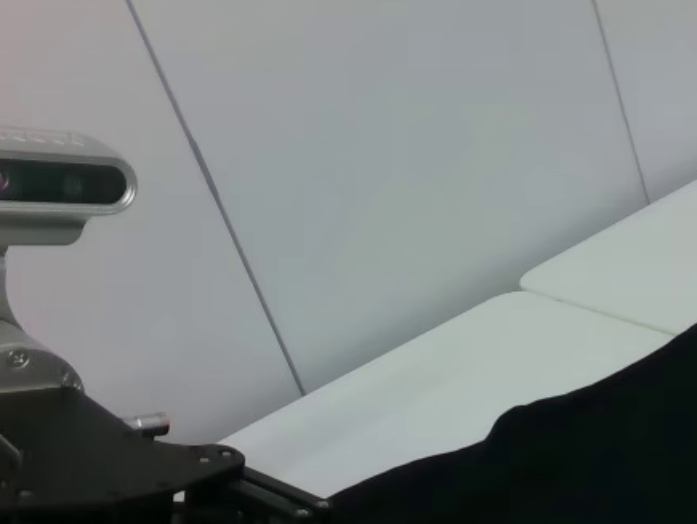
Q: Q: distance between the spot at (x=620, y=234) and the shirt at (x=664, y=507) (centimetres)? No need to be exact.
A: 43
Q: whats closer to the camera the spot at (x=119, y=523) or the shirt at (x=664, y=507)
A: spot at (x=119, y=523)
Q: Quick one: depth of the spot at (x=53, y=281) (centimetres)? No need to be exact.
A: 78
